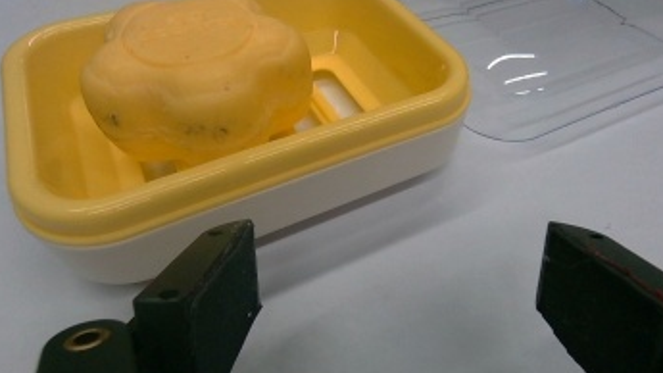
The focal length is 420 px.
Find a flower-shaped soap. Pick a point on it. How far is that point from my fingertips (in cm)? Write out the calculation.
Where the fingertips would meet: pixel (393, 252), depth ~ 11.4 cm
Flower-shaped soap: pixel (196, 75), depth ~ 10.6 cm
Ahead = object depth - fingertip depth = 10.6 - 11.4 = -0.8 cm
Right of the fingertips ~ -5.1 cm
Down from the fingertips ~ -4.6 cm
Total distance = sqrt(ahead**2 + right**2 + down**2) = sqrt((-0.8)**2 + (-5.1)**2 + (-4.6)**2) = 6.9 cm
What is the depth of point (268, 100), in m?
0.119
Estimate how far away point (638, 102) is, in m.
0.179
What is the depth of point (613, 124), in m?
0.170
